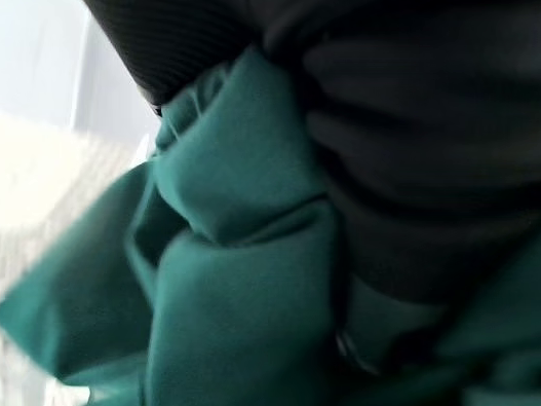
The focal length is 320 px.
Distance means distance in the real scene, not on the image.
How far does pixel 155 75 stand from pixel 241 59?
26 millimetres

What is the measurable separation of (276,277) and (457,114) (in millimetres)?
42

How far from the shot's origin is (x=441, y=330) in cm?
6.5

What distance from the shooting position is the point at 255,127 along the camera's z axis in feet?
0.224

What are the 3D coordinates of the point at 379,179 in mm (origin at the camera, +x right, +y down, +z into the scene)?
(20, -4, 58)

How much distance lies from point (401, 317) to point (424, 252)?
0.017 m

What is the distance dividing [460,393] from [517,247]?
31 millimetres

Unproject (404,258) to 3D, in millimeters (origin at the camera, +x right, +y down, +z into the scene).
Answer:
(26, 11, 61)

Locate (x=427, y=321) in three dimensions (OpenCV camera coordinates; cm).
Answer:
(3.3, 2.5, 6.6)

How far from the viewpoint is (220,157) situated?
0.224ft

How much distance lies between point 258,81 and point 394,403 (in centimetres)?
7.5

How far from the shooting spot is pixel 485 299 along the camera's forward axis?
6.2 centimetres

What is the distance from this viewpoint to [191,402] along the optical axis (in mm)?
61

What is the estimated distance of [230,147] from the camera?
0.068 m

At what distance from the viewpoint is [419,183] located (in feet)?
0.179

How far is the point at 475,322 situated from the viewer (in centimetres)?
6.3

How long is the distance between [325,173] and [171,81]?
0.045 metres

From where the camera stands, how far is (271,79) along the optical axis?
67 millimetres
